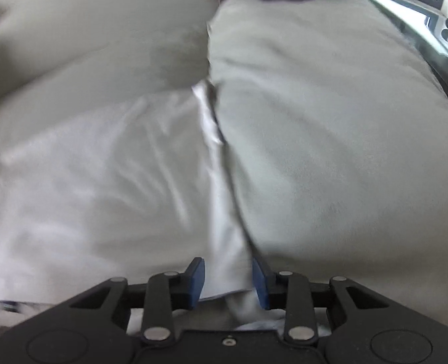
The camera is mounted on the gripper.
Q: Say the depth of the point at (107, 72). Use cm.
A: 33.2 centimeters.
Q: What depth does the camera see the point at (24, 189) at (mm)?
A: 218 millimeters.
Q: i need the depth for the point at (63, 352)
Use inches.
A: 1.5 inches.
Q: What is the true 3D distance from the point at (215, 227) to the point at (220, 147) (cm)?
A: 6.8 centimeters.
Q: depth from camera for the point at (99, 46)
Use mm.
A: 408 millimeters.
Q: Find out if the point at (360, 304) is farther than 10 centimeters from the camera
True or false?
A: False.
